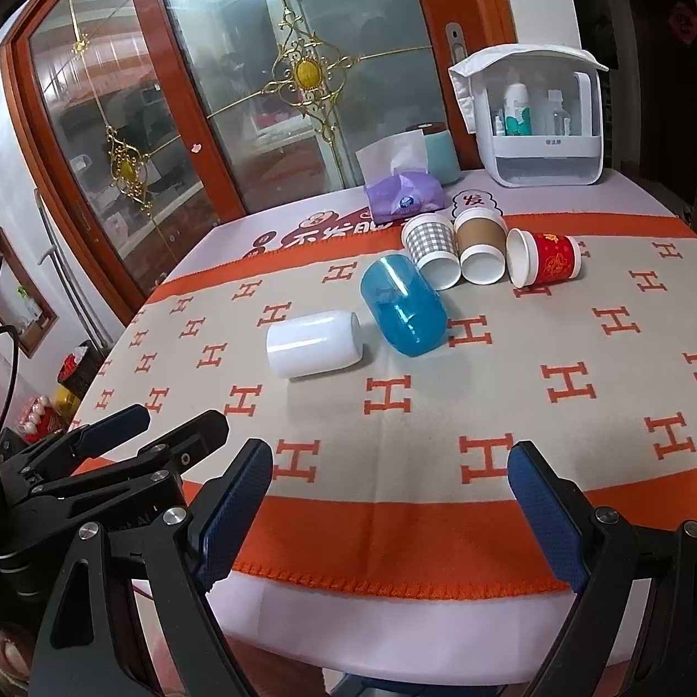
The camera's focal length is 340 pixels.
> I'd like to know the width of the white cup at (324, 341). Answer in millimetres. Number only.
60
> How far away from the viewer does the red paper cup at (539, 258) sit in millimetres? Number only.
345
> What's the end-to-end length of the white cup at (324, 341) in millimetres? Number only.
100
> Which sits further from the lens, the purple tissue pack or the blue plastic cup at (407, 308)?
purple tissue pack
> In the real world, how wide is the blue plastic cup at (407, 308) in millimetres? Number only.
68
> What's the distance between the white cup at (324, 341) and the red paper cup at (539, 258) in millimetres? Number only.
253
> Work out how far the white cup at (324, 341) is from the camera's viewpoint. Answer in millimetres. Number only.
334
